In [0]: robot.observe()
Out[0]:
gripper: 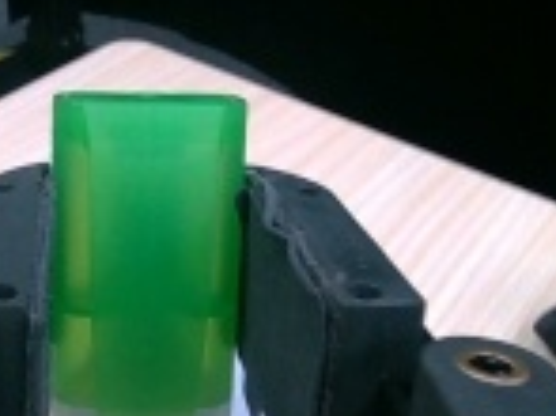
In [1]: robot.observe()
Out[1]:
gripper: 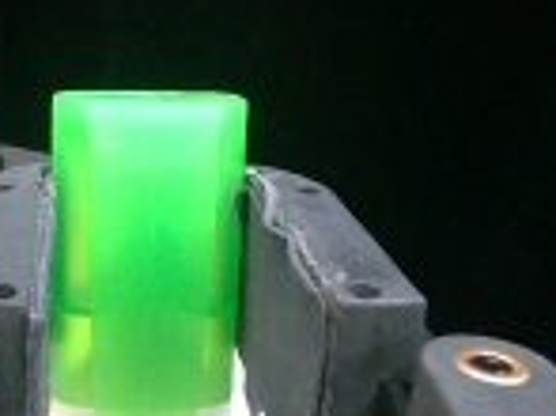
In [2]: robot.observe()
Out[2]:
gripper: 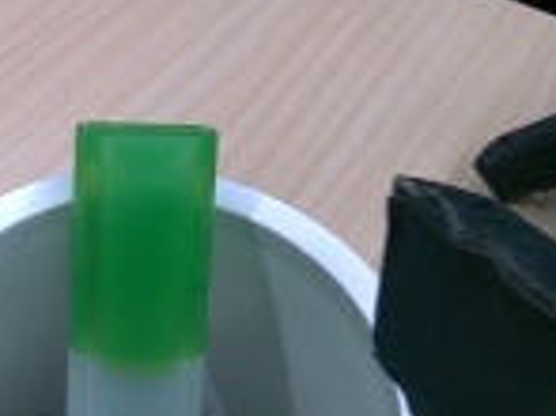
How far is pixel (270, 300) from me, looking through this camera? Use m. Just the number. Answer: 0.162
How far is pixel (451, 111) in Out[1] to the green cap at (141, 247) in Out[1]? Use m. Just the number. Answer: 1.050
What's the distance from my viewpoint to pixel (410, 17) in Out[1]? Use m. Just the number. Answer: 1.096
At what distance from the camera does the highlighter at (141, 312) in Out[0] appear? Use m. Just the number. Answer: 0.092
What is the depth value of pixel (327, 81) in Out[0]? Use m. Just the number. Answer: 1.340
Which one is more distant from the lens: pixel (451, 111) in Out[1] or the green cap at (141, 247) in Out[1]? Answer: pixel (451, 111) in Out[1]
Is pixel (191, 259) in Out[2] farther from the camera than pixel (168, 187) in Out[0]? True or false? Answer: True
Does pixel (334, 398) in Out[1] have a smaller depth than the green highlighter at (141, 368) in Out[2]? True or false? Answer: True
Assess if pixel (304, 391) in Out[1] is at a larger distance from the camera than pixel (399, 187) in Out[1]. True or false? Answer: False
